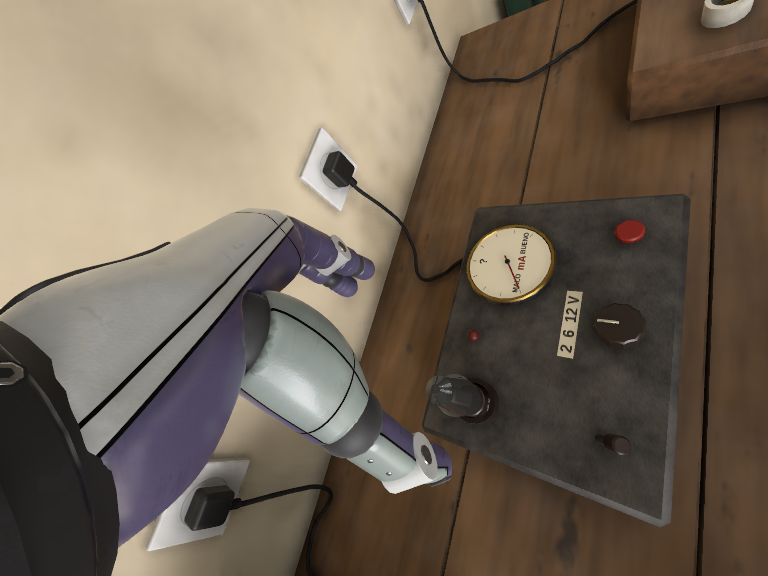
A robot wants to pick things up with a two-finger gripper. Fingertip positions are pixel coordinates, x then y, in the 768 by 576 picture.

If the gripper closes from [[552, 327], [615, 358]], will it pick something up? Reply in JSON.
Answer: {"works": false, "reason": "slips"}

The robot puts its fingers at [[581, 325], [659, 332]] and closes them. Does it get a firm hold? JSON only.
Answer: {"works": true}

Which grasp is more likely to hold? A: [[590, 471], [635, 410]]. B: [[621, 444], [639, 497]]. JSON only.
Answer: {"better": "A", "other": "finger_hits_object"}

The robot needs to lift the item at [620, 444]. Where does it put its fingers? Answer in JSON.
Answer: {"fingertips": [[609, 420], [625, 469]]}

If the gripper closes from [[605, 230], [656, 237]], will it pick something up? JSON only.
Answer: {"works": true}

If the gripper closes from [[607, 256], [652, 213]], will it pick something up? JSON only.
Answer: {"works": true}

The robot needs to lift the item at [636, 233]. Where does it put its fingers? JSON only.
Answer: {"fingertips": [[602, 236], [658, 234]]}

